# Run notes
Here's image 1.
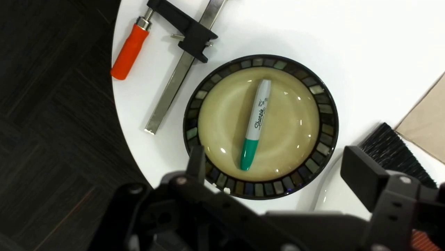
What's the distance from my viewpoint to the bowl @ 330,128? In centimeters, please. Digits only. 34.3
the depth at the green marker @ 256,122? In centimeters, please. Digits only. 33.9
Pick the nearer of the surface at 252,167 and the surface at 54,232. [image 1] surface at 252,167
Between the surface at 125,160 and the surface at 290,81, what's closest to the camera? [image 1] surface at 290,81
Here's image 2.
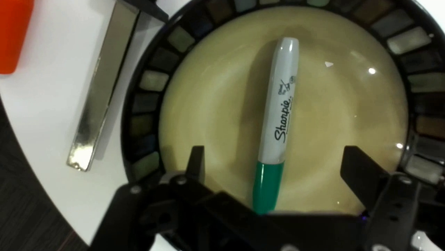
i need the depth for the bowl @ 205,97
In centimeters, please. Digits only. 17.6
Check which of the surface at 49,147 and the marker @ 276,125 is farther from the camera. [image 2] surface at 49,147
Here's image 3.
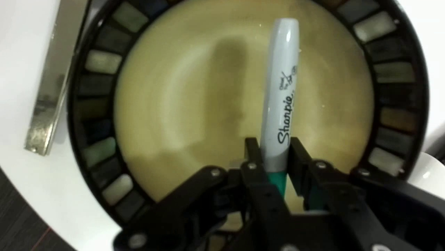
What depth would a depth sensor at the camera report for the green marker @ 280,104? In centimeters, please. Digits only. 14.4
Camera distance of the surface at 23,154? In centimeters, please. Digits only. 20.1
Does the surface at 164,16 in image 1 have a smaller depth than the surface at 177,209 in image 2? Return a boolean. False
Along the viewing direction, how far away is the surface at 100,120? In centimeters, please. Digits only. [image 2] 18.4
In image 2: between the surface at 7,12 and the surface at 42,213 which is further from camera surface at 42,213
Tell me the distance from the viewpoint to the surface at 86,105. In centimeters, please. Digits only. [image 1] 113.1
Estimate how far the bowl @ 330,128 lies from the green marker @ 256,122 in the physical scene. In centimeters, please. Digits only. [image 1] 10.0
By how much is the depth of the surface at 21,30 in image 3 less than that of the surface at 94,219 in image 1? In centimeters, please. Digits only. 114.7
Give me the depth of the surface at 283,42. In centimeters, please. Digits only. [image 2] 16.4
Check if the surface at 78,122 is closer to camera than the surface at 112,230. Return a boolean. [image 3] True
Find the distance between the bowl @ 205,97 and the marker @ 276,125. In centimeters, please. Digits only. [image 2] 5.2
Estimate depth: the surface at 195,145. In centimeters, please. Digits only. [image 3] 18.3
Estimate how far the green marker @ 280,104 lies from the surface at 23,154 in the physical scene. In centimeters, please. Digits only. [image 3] 20.1
